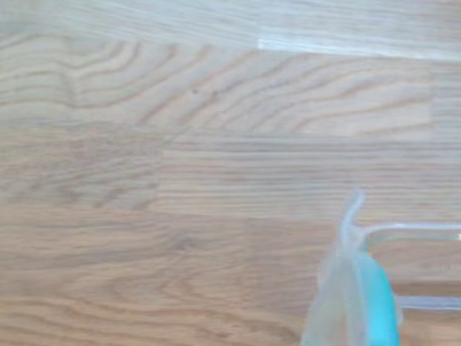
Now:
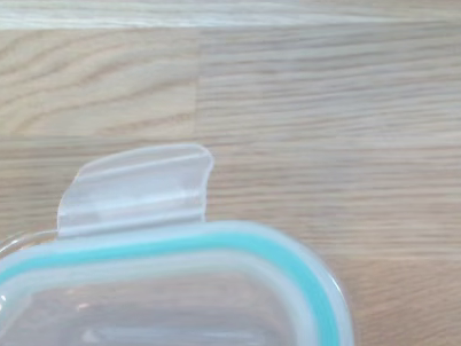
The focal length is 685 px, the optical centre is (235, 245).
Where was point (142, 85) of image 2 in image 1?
[389, 101]
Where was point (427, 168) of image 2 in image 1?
out of view
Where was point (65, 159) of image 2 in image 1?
[334, 154]
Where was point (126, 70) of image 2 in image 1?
[376, 88]
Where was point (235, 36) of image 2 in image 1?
[458, 68]
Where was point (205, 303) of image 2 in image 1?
[452, 264]
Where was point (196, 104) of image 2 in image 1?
[431, 118]
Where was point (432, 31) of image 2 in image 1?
out of view
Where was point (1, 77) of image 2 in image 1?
[278, 87]
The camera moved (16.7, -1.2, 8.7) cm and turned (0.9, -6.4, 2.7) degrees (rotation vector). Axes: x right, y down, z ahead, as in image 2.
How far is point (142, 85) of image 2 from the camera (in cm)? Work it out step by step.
Same point in image 1: (389, 101)
Lens distortion: small
Without the rotation = (389, 101) rotated by (-0.9, 6.4, -2.7) degrees = (464, 99)
Shift in x = 464 - 142 = 322 px
Pixels from centre = 464 - 235 = 229 px
Depth = (focal length × move right - pixels from centre × move ahead) / shift = (685 × 16.7 - 229 × 8.7) / 322 = (11439.5 - 1992.3) / 322 = 9447.2 / 322 = 29.3 cm
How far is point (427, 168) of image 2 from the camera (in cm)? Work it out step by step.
Same point in image 1: out of view, so can't triangulate
Depth ≈ 27.1 cm
